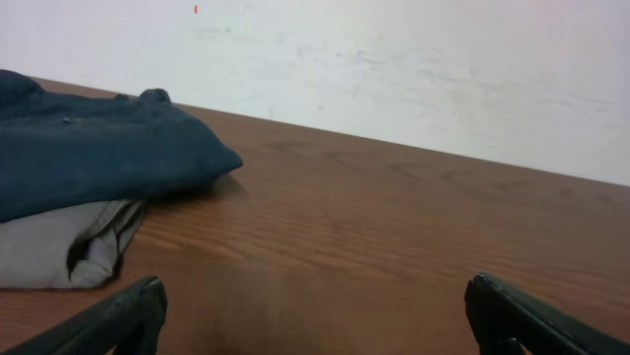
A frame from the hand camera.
The forward distance from the fingertips along the gripper's axis to the fabric at pixel 62,245 is 116 mm.
The side offset from the fingertips to the fabric at pixel 62,245 works out to 187 mm to the left.
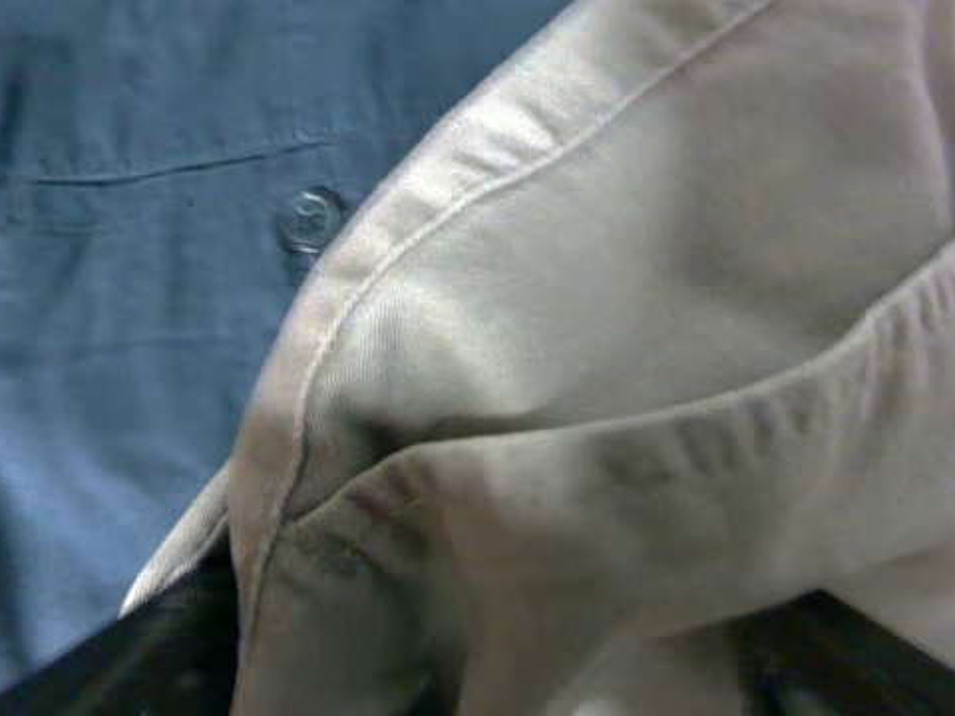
The forward distance from the fingertips along the gripper's axis to the fabric at pixel 92,142 is 101 mm.
The side offset from the fingertips to the fabric at pixel 92,142 works out to 101 mm to the left.
